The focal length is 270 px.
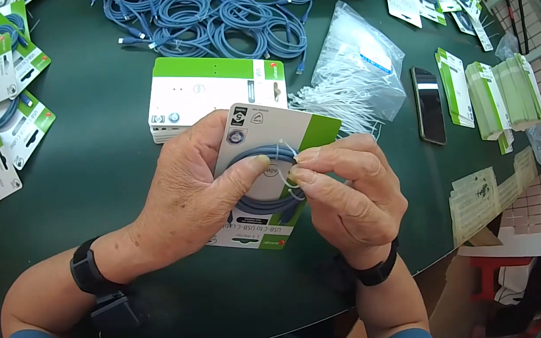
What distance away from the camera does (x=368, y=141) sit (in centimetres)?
19.5

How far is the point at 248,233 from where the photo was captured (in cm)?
29.7

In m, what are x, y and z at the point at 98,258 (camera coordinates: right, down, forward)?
(-0.145, 0.078, 0.186)

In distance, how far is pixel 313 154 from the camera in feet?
0.636

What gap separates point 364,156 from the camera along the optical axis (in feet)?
0.605

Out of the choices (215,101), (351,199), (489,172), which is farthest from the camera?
(489,172)

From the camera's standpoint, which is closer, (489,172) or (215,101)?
(215,101)

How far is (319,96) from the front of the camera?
386mm

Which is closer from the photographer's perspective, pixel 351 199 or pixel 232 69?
pixel 351 199

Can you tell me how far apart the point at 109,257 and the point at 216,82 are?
0.814 feet

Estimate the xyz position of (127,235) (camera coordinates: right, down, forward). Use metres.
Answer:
(-0.115, 0.055, 0.192)

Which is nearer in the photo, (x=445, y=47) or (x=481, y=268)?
(x=445, y=47)

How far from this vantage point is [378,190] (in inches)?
7.39

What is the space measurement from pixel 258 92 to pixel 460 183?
0.457 metres

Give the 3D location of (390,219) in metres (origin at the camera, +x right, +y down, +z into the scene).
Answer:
(0.091, 0.039, 0.189)

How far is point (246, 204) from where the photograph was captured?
0.257 m

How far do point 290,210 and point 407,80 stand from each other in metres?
0.395

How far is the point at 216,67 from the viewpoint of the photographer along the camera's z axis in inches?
13.37

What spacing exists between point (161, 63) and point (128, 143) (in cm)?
11.4

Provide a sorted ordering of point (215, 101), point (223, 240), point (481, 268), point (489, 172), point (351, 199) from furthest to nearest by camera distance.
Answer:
point (481, 268)
point (489, 172)
point (215, 101)
point (223, 240)
point (351, 199)

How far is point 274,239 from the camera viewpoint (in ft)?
1.015

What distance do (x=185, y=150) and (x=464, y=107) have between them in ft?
2.077

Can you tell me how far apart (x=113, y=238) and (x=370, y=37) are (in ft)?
1.634
